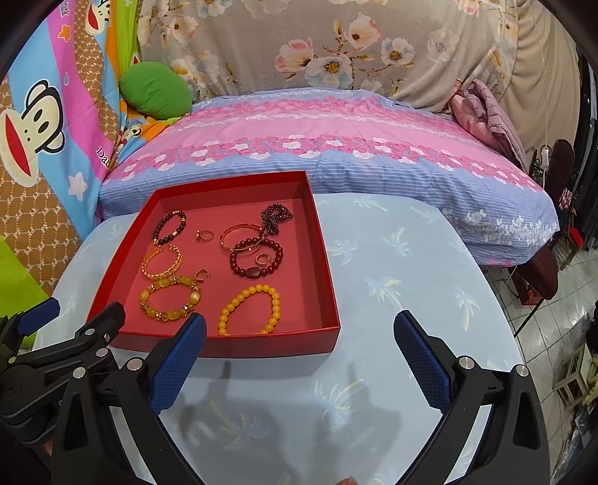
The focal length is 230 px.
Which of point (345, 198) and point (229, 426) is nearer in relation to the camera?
point (229, 426)

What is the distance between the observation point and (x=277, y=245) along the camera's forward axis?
0.896 ft

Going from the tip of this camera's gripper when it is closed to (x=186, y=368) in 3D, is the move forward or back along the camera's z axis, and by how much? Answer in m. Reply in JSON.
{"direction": "back", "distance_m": 0.052}

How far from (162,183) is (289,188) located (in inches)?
9.82

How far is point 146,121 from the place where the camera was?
579 mm

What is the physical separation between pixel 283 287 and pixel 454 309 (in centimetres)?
19.0

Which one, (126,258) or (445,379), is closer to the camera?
(445,379)

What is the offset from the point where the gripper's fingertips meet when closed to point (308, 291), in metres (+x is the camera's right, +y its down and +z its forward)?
(0.008, 0.005, 0.104)

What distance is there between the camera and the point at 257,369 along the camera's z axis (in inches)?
6.97

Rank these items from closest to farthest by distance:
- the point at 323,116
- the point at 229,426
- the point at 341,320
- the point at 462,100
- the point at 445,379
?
1. the point at 445,379
2. the point at 229,426
3. the point at 341,320
4. the point at 323,116
5. the point at 462,100

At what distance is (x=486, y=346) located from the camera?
0.171 m

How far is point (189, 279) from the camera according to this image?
0.785ft

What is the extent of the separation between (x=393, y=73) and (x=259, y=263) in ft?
3.670

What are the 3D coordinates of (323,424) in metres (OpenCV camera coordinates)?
(0.018, 0.135, 0.143)

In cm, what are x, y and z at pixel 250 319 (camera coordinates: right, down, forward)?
(-4.7, 6.5, 21.0)

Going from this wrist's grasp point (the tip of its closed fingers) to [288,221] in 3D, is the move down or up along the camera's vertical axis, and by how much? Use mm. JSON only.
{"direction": "up", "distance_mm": 77}

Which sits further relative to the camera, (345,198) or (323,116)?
(323,116)

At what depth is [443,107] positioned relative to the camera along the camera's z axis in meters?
0.819

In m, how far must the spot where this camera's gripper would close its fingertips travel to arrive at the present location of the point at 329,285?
0.057

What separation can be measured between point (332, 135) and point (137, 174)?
0.443 m

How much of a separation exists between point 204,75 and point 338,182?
962 millimetres

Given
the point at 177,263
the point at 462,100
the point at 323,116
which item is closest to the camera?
the point at 177,263

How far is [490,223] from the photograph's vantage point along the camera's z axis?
37.1 cm

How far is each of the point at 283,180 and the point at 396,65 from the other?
3.262 ft

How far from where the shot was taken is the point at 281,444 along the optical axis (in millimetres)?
131

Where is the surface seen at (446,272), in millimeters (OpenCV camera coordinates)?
(180, 27, 244)

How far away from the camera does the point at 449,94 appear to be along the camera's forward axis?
733mm
